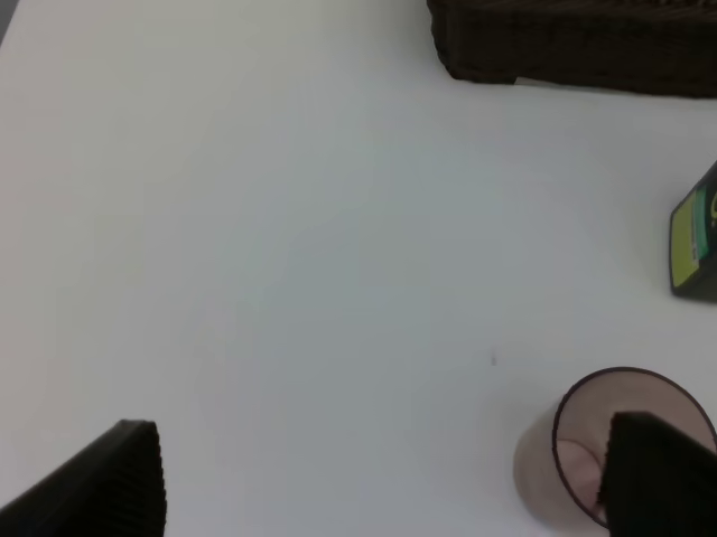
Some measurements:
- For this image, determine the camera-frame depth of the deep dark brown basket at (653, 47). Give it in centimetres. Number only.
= 40.7
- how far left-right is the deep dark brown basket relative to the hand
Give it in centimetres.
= right by 17.0
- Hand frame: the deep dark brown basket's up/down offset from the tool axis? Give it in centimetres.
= up by 3.9
